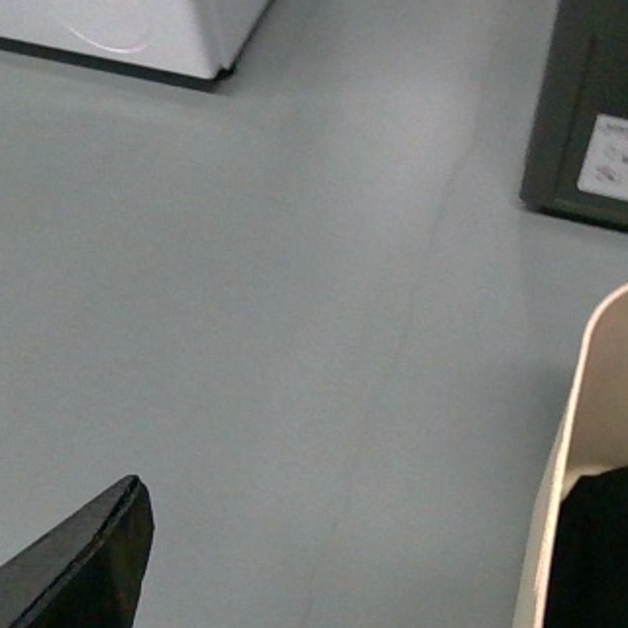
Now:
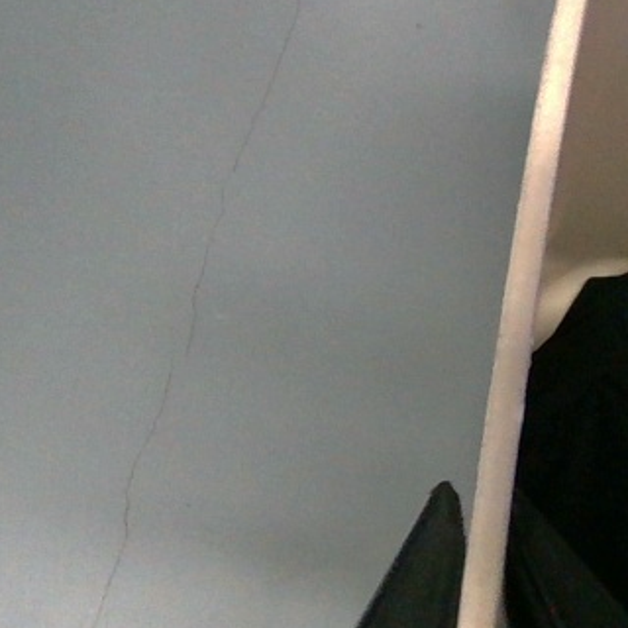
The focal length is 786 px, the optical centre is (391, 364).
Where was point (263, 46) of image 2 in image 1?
[399, 334]
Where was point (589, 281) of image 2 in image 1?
[581, 477]
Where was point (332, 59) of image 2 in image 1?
[438, 344]
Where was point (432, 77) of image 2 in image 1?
[494, 358]
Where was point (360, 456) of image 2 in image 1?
[453, 564]
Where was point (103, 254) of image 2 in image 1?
[310, 445]
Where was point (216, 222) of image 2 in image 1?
[373, 431]
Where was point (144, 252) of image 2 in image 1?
[333, 445]
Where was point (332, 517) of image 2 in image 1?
[438, 596]
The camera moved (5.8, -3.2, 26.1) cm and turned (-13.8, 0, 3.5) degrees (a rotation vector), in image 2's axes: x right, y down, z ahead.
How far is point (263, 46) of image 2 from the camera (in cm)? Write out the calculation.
Same point in image 1: (399, 334)
Lens distortion: small
With the camera's turn undone = (399, 334) rotated by (13.8, 0, -3.5) degrees = (391, 138)
Shift in x = 391 - 263 = 128 px
Pixels from centre = 391 - 391 = 0 px
Depth = (focal length * move right - pixels from centre * move ahead) / shift = (786 * 5.8 - 0 * 26.1) / 128 = (4558.8 - 0) / 128 = 4558.8 / 128 = 35.6 cm
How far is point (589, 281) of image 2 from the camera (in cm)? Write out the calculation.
Same point in image 1: (581, 477)
Lens distortion: small
With the camera's turn undone = (581, 477) rotated by (13.8, 0, -3.5) degrees = (581, 275)
Shift in x = 581 - 589 = -8 px, too small to triangulate
Depth ≈ 27.7 cm
